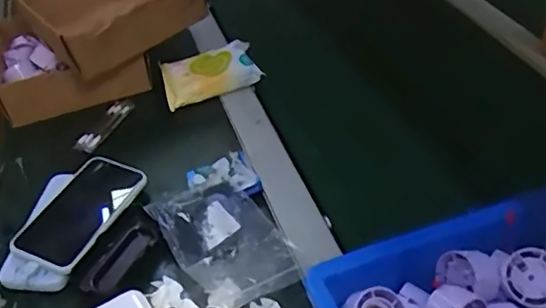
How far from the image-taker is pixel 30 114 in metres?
0.741

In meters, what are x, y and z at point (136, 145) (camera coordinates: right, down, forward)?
(-0.183, -0.011, 0.739)

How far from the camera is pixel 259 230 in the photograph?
23.33 inches

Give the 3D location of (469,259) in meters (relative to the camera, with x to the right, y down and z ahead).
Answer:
(0.166, 0.089, 0.486)

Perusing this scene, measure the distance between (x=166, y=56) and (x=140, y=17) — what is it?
0.344ft

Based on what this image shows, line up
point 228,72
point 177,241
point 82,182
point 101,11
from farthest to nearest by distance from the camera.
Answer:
1. point 101,11
2. point 228,72
3. point 82,182
4. point 177,241

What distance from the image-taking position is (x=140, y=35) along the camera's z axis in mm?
727

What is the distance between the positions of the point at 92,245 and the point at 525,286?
1.318 ft

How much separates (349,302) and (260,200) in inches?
8.13

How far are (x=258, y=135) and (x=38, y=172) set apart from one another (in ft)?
0.951

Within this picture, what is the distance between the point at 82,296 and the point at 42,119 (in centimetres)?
32.4

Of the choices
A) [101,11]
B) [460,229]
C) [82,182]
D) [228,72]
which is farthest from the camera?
[101,11]

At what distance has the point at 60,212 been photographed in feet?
1.980

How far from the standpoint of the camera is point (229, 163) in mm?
637

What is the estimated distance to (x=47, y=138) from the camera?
2.397 ft

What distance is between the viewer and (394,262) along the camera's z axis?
1.606 feet

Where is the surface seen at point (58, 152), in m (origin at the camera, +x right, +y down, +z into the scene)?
(-0.278, -0.002, 0.710)

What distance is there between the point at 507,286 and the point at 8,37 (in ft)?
2.541

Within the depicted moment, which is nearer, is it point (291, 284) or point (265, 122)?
point (291, 284)

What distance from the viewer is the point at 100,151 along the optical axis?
0.716 metres

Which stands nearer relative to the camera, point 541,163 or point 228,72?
point 228,72

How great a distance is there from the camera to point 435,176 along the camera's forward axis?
3.118ft

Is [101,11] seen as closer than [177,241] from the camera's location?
No
